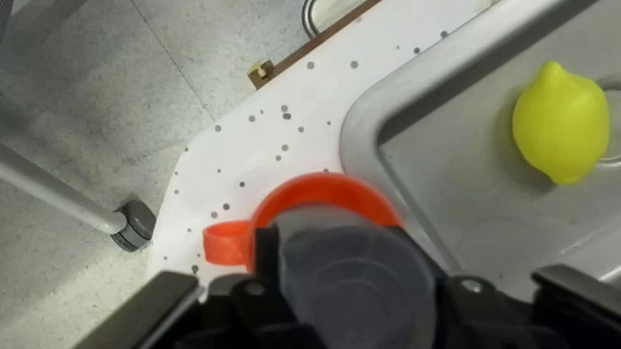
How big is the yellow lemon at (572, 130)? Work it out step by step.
Actual span ≈ 4.5 cm
Edges: (522, 92), (603, 154)
Span in pixels = sqrt((603 - 522)^2 + (154 - 92)^2) = 102 px
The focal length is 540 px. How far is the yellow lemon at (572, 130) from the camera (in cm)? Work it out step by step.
Distance from the camera = focal length * actual span / span in pixels = 540 * 4.5 / 102 = 23.8 cm
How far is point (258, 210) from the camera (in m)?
0.197
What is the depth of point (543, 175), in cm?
27.1
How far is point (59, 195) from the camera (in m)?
0.661
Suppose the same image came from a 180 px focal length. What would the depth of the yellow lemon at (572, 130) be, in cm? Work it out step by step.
Distance from the camera = focal length * actual span / span in pixels = 180 * 4.5 / 102 = 7.9 cm
